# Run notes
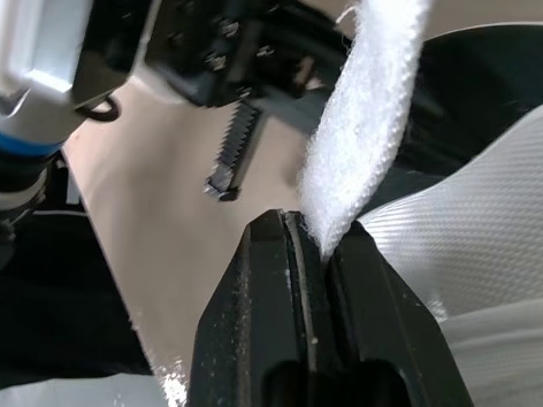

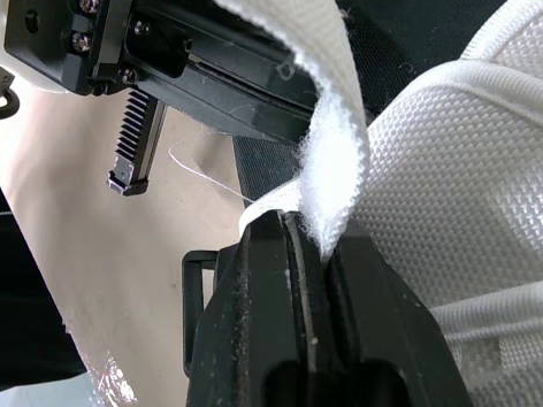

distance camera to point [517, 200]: 0.085 metres.
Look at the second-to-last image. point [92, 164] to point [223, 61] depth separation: 0.250 metres.
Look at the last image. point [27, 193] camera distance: 0.342 metres.
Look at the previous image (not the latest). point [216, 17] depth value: 0.123 metres.
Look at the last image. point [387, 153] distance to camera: 0.095 metres.
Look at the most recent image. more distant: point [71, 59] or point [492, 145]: Point [71, 59].
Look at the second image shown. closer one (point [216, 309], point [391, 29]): Point [216, 309].
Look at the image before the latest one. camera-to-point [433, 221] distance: 0.117 metres.
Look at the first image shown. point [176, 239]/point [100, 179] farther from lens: Point [100, 179].
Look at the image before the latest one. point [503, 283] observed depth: 0.098 metres.
